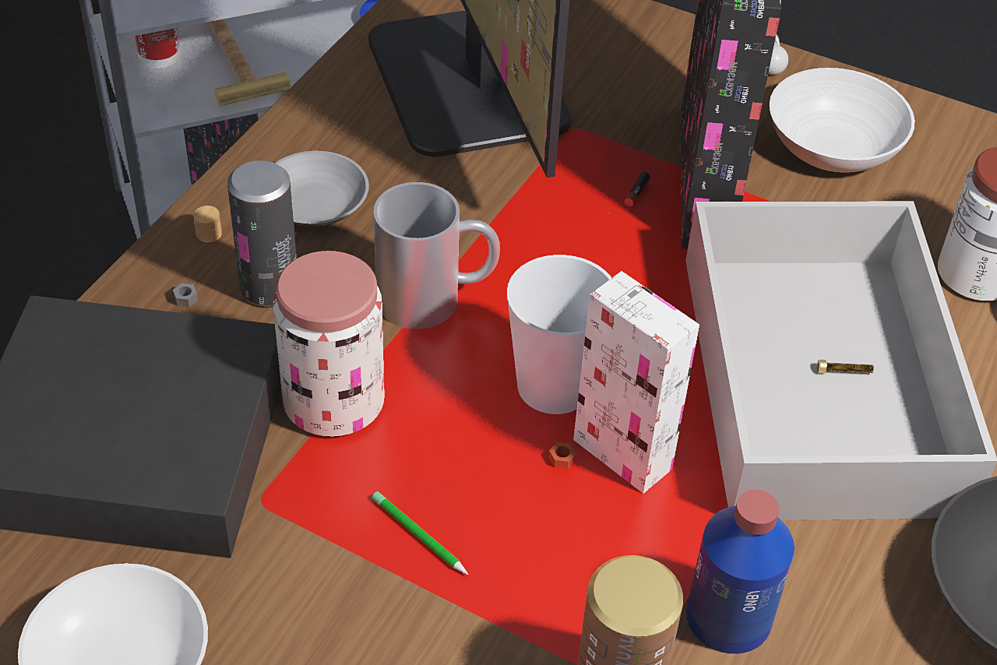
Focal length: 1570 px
Please tell me the depth of the monitor at (463, 82) as seen from the camera.
(A) 163 centimetres
(B) 267 centimetres
(C) 436 centimetres
Answer:
(A) 163 centimetres
Say which is nearer to the lens: the point at (410, 327) or the bottle at (740, 575).
(A) the point at (410, 327)
(B) the bottle at (740, 575)
Answer:
(B) the bottle at (740, 575)
what is distance of the box at (723, 100) to the camera
(A) 296 centimetres
(B) 135 centimetres
Answer:
(B) 135 centimetres
Determine the distance from the monitor at (463, 82) to the bottle at (740, 575).
(A) 109 centimetres
(B) 46 centimetres
(C) 70 centimetres
Answer:
(C) 70 centimetres
which one closer to camera, the bolt at (843, 367) or the point at (836, 93)?
(A) the bolt at (843, 367)
(B) the point at (836, 93)
Answer:
(A) the bolt at (843, 367)
the camera and the point at (290, 245) more than 60 centimetres apart?
(A) No
(B) Yes
Answer:
(B) Yes
How far is it from the point at (836, 93) over to the point at (834, 401)?
(A) 41 centimetres
(B) 20 centimetres
(C) 10 centimetres
Answer:
(A) 41 centimetres
Which is at less depth: the point at (572, 65) or the point at (746, 353)?
(A) the point at (746, 353)
(B) the point at (572, 65)
Answer:
(A) the point at (746, 353)
